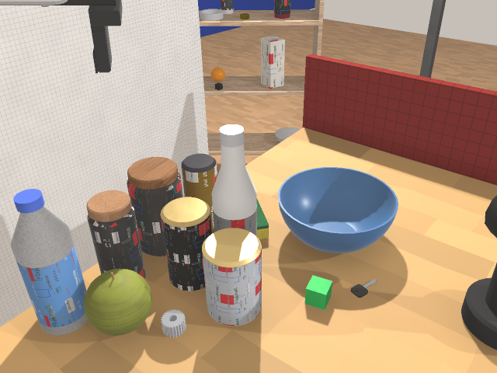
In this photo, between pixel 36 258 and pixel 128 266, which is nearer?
pixel 36 258

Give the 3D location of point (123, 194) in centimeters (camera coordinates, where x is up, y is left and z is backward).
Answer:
(-1.1, 16.7, -63.3)

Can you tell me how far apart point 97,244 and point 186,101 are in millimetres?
684

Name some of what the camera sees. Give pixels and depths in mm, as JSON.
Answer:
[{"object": "jar", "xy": [151, 196], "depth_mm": 673}, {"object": "block", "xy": [318, 292], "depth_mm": 630}]

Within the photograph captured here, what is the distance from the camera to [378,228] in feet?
2.20

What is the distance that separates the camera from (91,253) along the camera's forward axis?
114.9cm

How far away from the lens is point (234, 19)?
1866 millimetres

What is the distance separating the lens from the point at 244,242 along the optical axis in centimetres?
59.1

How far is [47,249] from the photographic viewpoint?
54.5 cm

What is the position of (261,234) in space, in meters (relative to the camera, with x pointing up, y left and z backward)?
(-0.076, -0.020, -0.762)

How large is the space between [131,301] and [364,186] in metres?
0.43

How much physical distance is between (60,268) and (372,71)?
70.1cm

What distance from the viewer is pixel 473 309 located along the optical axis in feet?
1.95

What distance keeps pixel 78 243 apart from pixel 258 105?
7.804ft

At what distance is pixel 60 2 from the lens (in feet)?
0.96

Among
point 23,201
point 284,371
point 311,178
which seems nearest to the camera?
point 23,201

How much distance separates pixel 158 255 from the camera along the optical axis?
0.73 m

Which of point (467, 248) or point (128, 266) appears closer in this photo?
point (128, 266)
